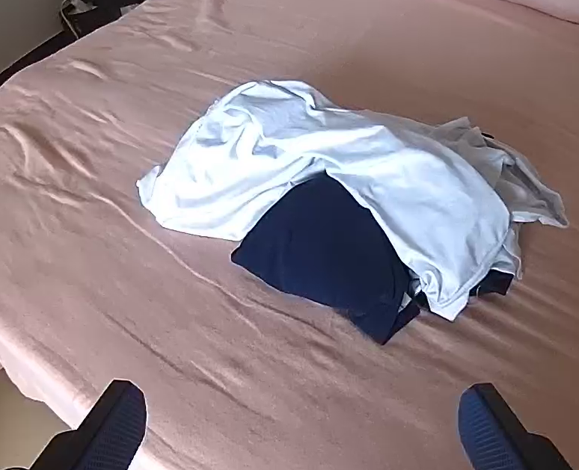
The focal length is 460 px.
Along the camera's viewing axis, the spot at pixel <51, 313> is 341 mm out.
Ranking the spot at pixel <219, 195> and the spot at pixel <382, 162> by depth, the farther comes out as the spot at pixel <219, 195>.
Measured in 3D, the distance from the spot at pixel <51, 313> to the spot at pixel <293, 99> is 257 mm.
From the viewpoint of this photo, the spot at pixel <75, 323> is 334 mm away.
